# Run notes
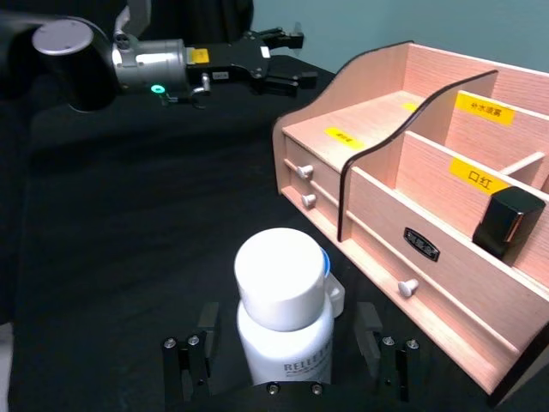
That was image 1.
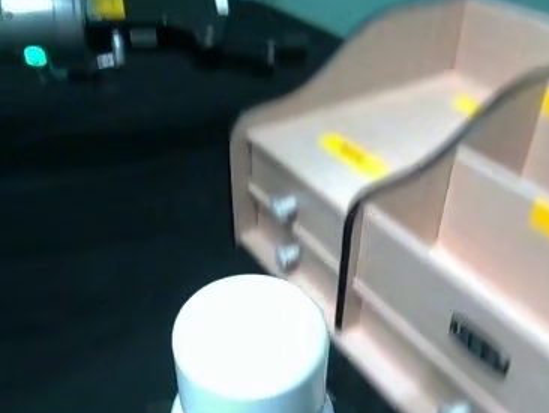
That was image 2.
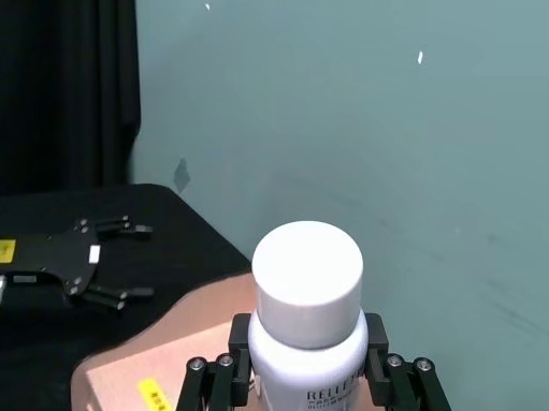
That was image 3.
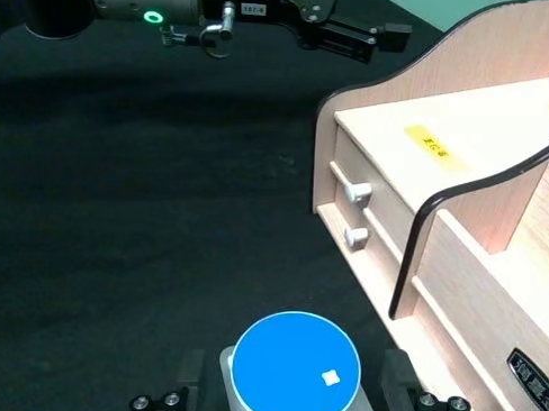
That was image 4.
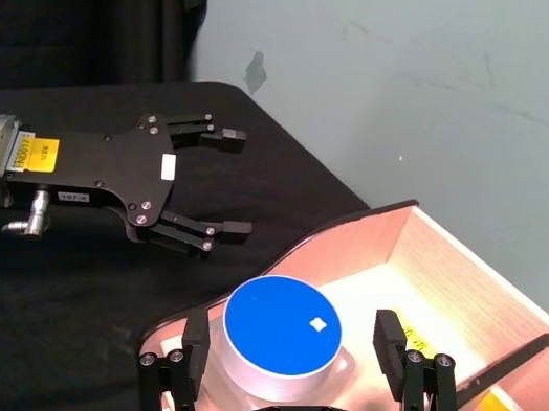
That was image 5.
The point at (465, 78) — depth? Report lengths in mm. 374 mm
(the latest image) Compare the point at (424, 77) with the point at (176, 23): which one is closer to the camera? the point at (424, 77)
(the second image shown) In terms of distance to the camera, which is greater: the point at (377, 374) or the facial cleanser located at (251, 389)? the point at (377, 374)
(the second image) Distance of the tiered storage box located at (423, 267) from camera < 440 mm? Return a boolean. true
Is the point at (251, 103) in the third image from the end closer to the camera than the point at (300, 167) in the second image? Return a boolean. false
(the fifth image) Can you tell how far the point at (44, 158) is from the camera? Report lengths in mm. 244 mm
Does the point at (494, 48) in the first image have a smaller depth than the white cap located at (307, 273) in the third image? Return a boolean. false
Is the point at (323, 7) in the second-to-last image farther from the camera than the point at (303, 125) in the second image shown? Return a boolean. false
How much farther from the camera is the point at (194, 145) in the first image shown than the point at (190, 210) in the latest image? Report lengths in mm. 68 mm
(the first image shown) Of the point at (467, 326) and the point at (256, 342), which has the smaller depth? the point at (256, 342)
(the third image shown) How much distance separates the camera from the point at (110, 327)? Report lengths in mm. 510 mm
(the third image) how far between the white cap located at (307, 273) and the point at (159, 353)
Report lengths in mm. 296 mm
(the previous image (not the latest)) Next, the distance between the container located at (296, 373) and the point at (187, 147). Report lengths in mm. 272 mm
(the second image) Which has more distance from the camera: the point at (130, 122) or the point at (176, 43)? the point at (130, 122)
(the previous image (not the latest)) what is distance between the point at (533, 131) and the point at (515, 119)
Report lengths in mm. 15 mm
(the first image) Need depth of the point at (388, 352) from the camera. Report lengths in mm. 132 mm
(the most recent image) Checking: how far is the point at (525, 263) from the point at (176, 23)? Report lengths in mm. 728 mm
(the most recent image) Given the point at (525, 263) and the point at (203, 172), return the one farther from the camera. the point at (203, 172)
